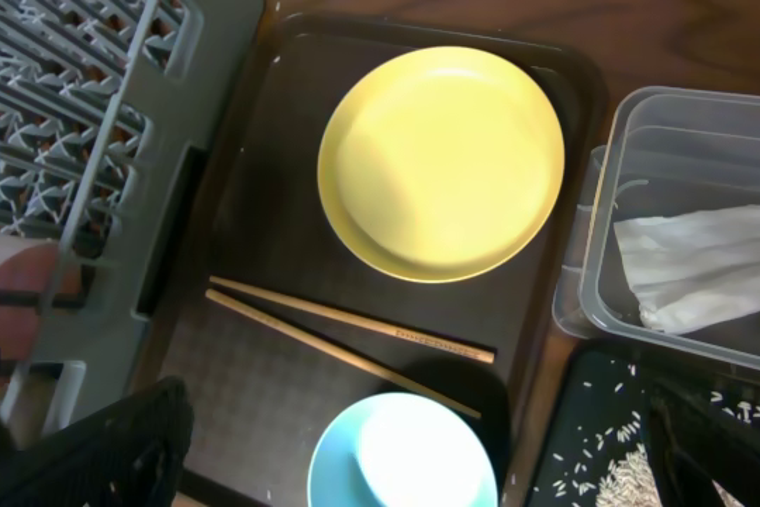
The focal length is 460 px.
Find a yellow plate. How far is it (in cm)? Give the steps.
Location: (441, 155)
Edges: (353, 252), (528, 77)
Apparent size = √((528 − 353)² + (252 − 77)²) = 247 px
Real size ≈ 18.7 cm
Distance from the camera = focal length × real size ÷ apparent size = 460 × 18.7 ÷ 247 = 34.8 cm
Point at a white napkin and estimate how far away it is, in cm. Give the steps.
Location: (719, 265)
Edges: (739, 207), (751, 313)
Apparent size = √((751 − 739)² + (313 − 207)²) = 107 px
Real size ≈ 7.1 cm
Distance from the camera = focal length × real size ÷ apparent size = 460 × 7.1 ÷ 107 = 30.5 cm
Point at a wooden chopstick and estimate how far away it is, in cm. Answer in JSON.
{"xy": [473, 352], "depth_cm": 32.9}
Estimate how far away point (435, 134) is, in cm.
36.6
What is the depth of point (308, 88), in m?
0.40
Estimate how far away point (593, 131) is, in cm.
34.2
